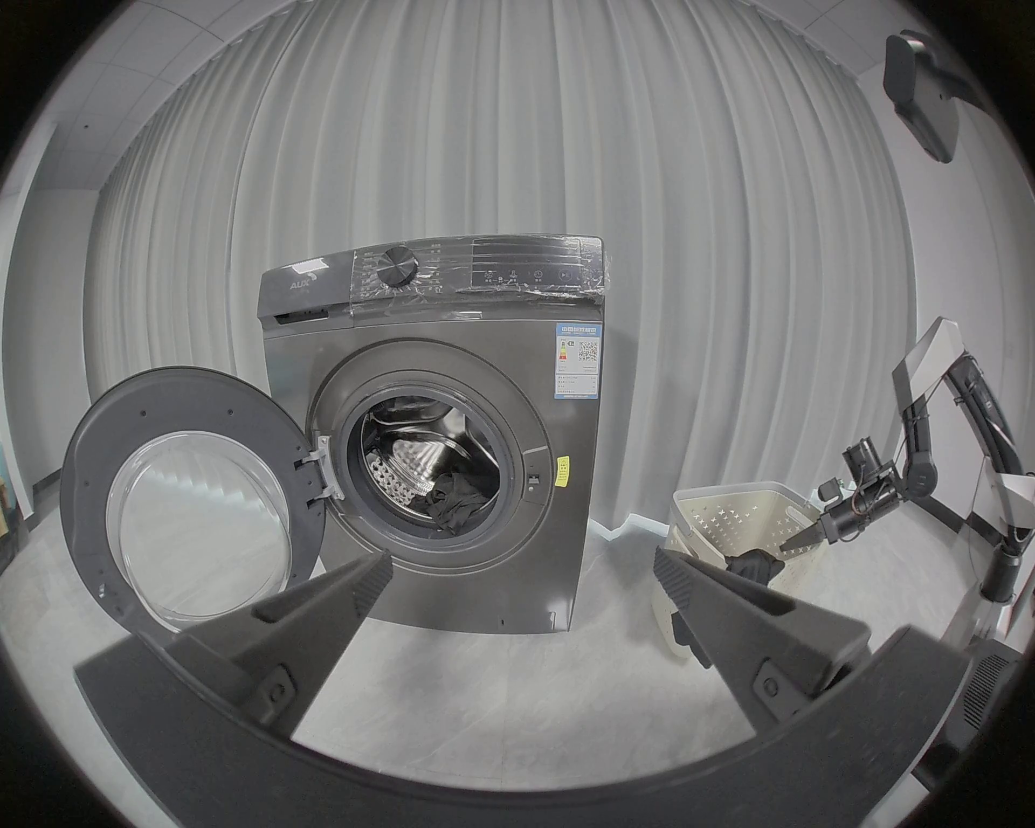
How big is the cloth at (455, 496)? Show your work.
True size ≈ 11.7 cm
Opposite edges: (434, 520), (469, 481)
Size in pixels = √((469 − 434)² + (520 − 481)²) = 52 px
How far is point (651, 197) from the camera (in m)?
0.653
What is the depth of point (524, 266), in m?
0.359
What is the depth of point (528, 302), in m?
0.375
